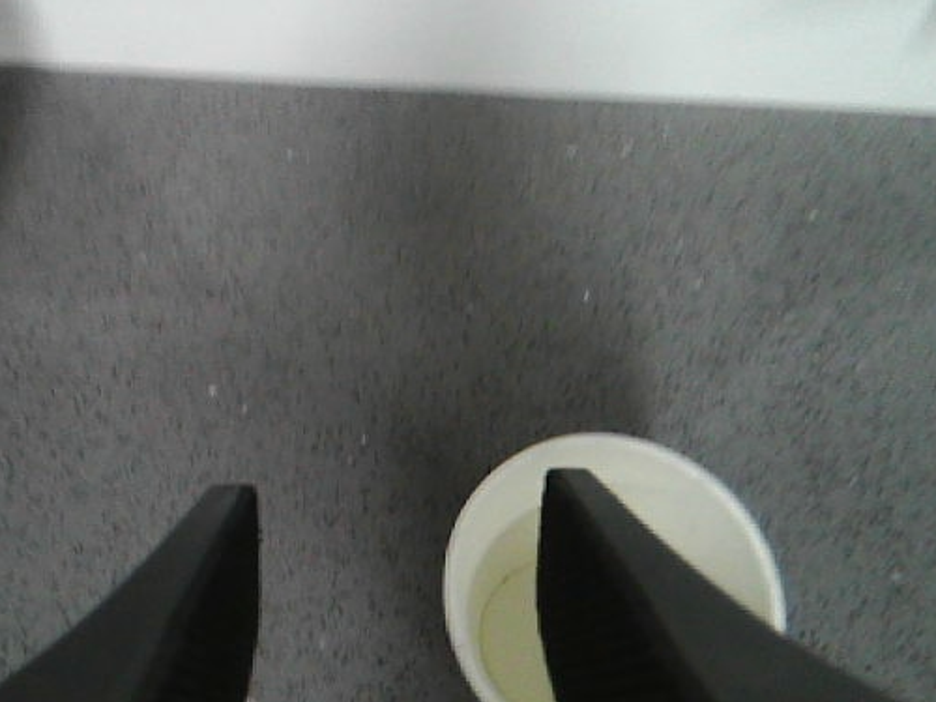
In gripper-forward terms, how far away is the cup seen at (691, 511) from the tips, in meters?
0.131 meters
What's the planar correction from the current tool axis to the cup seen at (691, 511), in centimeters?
right: 8.9 centimeters and down: 8.6 centimeters
